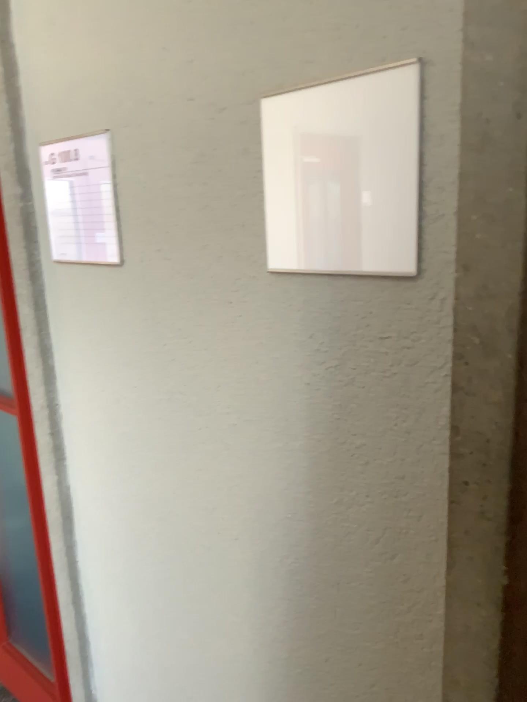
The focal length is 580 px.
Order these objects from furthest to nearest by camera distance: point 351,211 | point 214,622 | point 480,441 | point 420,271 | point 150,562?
point 150,562 > point 214,622 > point 351,211 > point 420,271 > point 480,441

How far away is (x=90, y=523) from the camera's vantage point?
124cm

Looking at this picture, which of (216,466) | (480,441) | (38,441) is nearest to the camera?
(480,441)

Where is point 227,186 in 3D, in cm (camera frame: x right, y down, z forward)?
(-5, -21, 79)

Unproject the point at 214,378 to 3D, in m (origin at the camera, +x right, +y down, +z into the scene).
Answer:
(-0.07, 0.05, 0.88)

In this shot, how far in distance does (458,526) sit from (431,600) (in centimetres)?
14

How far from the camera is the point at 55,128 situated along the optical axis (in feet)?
3.42

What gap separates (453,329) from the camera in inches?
22.5

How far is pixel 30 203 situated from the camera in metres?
1.10

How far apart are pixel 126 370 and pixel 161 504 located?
25cm

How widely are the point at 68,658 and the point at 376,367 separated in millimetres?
1224

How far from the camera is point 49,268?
3.73 feet

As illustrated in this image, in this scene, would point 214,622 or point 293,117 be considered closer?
point 293,117

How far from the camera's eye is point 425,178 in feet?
1.95

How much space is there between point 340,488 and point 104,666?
91cm

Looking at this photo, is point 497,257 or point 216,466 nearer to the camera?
point 497,257

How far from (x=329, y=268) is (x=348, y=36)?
0.82 feet

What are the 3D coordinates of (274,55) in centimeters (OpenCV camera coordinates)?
(1, -34, 69)

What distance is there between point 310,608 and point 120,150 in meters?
0.75

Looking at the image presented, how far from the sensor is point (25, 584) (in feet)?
6.21

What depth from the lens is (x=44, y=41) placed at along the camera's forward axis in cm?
101

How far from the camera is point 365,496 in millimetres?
726

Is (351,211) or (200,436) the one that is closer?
(351,211)
